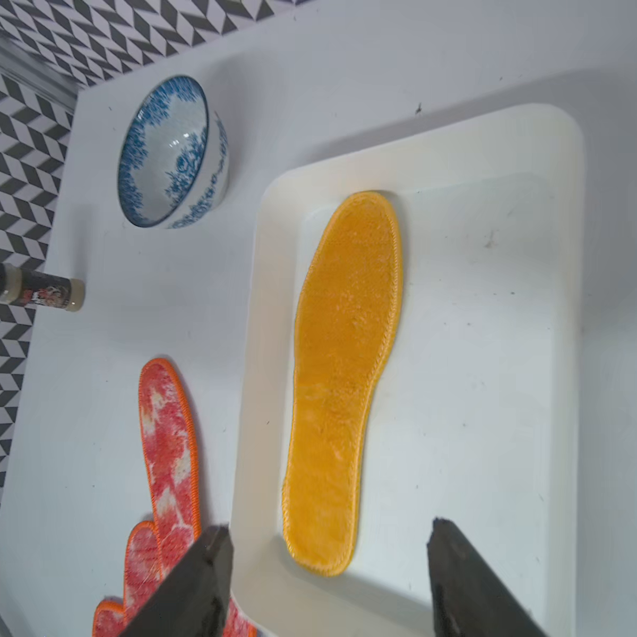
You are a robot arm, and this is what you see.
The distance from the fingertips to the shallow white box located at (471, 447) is 139 mm.
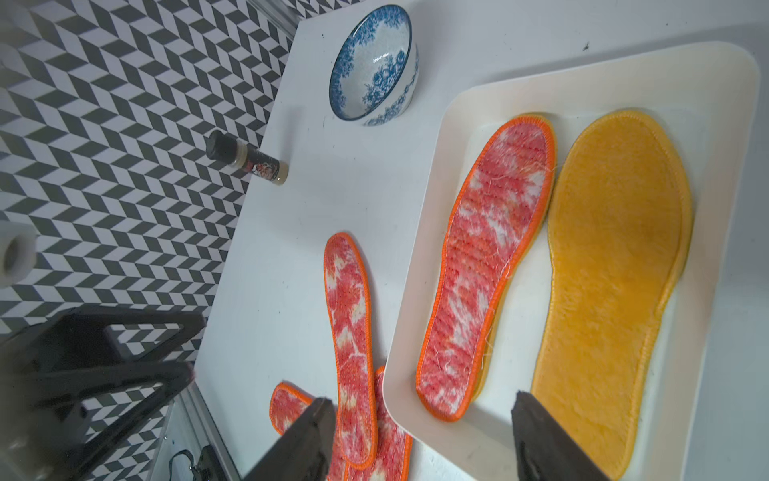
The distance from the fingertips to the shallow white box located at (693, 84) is 242 mm.
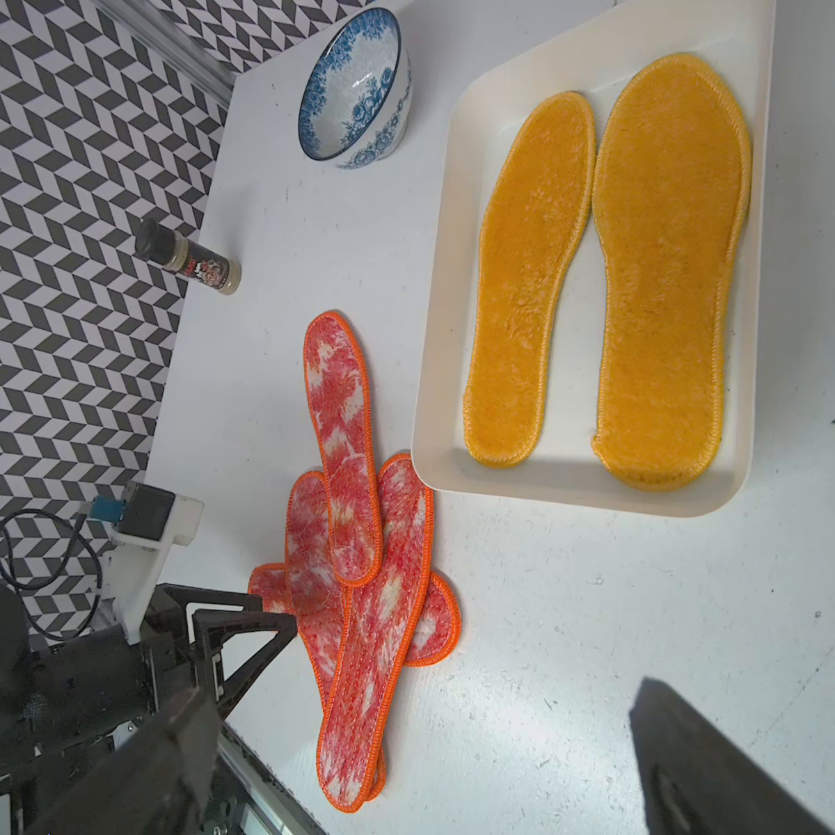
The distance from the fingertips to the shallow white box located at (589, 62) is 363 mm.
